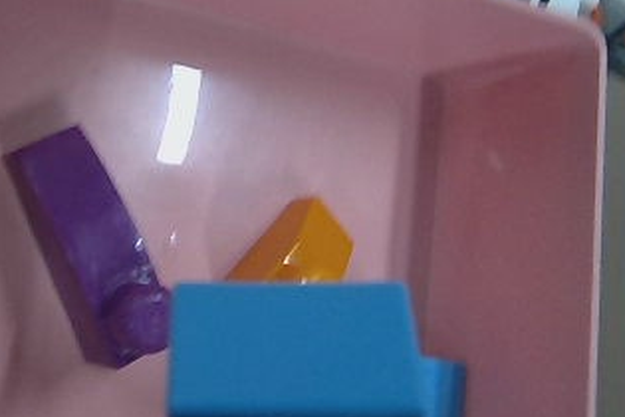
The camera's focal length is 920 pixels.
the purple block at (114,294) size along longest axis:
9.5 centimetres
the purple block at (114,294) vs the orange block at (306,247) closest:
The purple block
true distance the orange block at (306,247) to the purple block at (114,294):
10.1 centimetres
